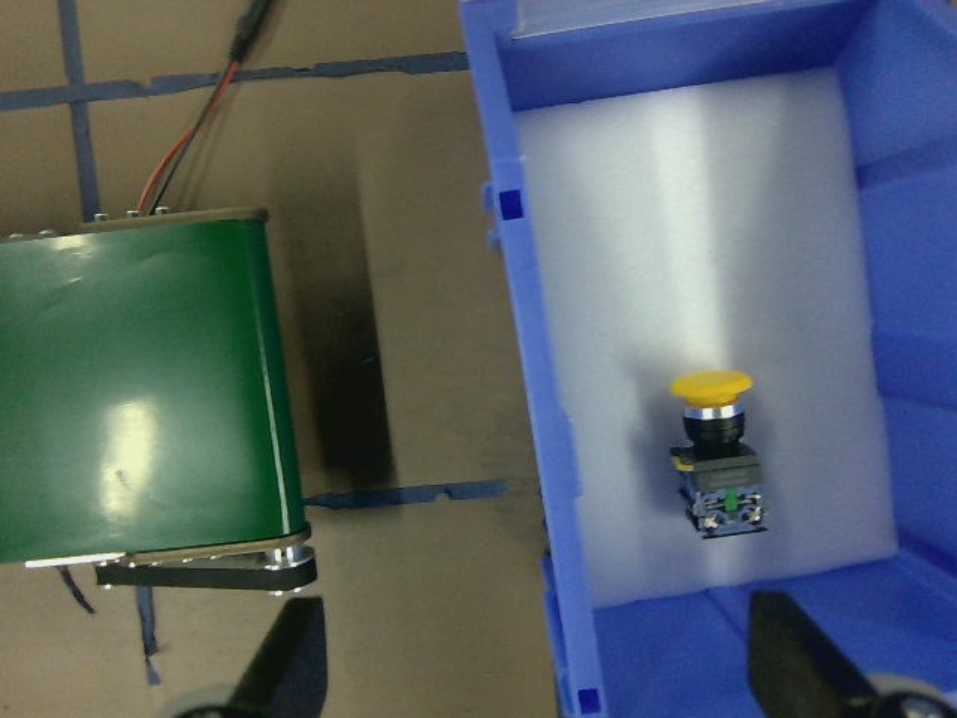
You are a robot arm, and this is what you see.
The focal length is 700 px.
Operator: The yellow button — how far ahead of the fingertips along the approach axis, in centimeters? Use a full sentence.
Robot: Along the gripper's pointing direction, the yellow button lies ahead of the fingertips by 19 cm.
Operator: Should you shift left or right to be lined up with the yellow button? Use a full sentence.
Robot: Aligning the TCP with the yellow button requires a shift to the right.
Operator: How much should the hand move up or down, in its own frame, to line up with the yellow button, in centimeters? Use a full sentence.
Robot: In the tool frame, the up-or-down offset from the tool line to the yellow button is 2 cm up.
